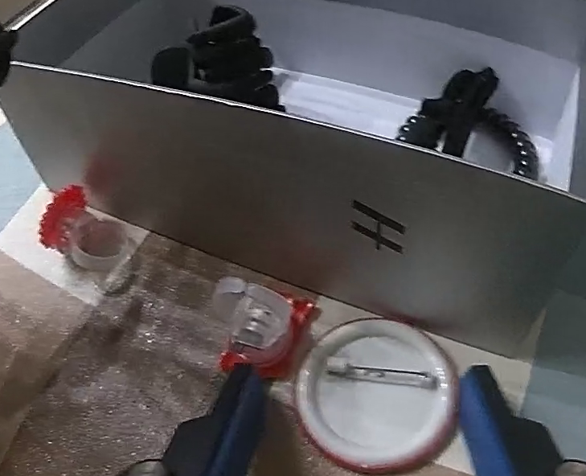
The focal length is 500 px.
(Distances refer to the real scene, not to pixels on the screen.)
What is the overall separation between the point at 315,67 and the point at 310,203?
0.354 ft

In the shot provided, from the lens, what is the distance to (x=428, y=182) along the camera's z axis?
0.294 feet

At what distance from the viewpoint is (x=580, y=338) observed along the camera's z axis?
4.88 inches

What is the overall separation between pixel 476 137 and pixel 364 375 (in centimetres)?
10.0

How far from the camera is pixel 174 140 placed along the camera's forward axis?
11.6cm

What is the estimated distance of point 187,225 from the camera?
5.82 inches

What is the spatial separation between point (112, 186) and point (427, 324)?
0.347ft

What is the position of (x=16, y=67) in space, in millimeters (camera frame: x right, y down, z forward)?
(-84, -50, 126)

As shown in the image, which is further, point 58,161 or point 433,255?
point 58,161

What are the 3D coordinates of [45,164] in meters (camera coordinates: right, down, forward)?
(-0.093, -0.027, 0.167)

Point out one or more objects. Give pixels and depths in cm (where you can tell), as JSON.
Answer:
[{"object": "open grey cardboard box", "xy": [270, 174], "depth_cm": 11.0}, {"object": "red-and-clear clip", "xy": [266, 327]}]

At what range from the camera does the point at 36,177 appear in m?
0.189

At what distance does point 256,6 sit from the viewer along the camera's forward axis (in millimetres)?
187

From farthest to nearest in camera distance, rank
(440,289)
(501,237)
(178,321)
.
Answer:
1. (178,321)
2. (440,289)
3. (501,237)

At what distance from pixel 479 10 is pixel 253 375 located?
0.438ft

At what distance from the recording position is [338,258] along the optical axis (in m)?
0.123

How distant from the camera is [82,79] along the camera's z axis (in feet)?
0.377

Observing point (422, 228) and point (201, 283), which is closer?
point (422, 228)
